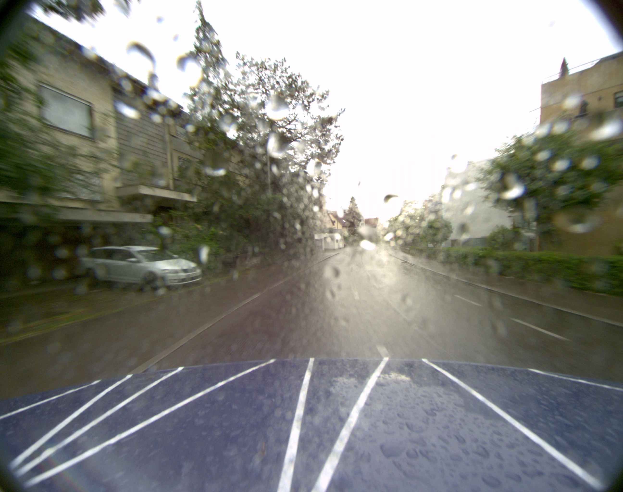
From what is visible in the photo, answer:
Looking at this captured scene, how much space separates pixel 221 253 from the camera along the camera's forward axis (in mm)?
12720

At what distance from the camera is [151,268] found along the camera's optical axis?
7.53 m

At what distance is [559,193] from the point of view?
7354 mm

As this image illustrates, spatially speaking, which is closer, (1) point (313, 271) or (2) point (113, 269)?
(2) point (113, 269)

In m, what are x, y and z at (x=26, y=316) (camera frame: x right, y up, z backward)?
(-7.03, -1.68, -5.38)

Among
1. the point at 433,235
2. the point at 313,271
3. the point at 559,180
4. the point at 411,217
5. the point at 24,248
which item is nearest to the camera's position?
the point at 559,180

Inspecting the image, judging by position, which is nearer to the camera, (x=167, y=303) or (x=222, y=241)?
(x=167, y=303)

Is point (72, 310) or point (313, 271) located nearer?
point (72, 310)

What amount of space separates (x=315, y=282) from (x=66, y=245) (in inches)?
416

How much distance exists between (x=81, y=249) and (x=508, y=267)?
58.6 ft

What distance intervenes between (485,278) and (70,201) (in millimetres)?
15381

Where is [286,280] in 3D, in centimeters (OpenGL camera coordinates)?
(-123, -151, -1020)

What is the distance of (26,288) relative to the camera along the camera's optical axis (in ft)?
26.6

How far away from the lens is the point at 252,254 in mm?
14297

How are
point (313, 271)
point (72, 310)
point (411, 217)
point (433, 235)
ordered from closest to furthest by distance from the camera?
point (72, 310) < point (313, 271) < point (433, 235) < point (411, 217)

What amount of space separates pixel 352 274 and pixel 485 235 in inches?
813

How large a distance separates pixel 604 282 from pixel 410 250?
65.3 ft

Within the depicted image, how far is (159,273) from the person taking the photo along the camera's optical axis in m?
7.35

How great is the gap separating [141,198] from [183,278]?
6.05m

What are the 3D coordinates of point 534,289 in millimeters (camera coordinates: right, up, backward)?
(7614, -1409, -7498)

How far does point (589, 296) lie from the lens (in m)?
6.01

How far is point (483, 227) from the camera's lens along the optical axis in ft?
78.7

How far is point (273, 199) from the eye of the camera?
14071mm
